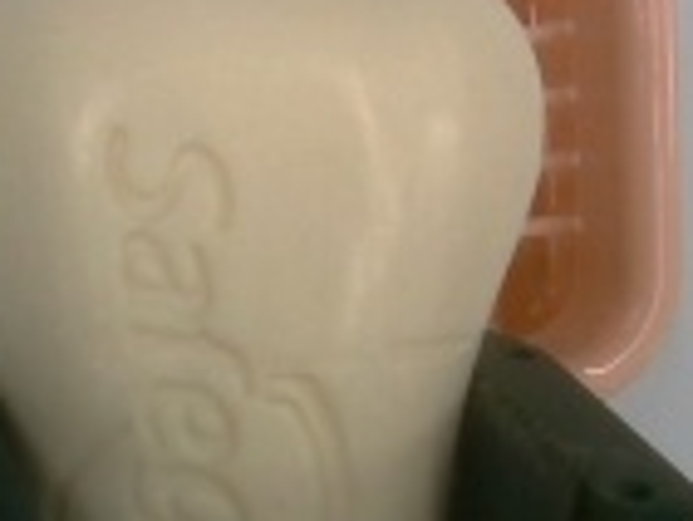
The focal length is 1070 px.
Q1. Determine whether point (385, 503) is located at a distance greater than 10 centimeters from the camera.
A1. Nope

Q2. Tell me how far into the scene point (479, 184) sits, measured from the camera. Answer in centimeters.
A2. ~8.6 centimeters

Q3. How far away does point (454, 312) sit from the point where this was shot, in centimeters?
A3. ~8.7 centimeters

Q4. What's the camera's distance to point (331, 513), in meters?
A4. ~0.082 meters

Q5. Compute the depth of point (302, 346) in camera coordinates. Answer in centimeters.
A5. ~8.0 centimeters

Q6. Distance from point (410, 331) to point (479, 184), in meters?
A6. ~0.012 meters

